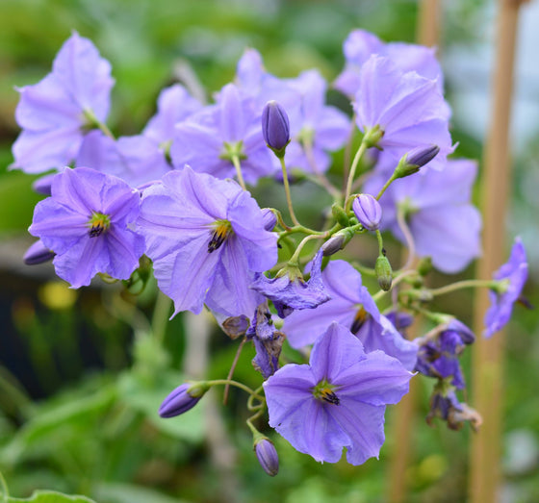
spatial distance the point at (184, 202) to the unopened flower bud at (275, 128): 3.6 cm
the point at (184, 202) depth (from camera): 28.7 cm
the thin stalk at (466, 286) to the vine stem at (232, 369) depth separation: 4.4 cm
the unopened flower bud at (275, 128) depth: 29.7 cm
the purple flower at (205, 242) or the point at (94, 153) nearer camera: the purple flower at (205, 242)
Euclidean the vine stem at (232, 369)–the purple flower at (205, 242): 3.9 cm
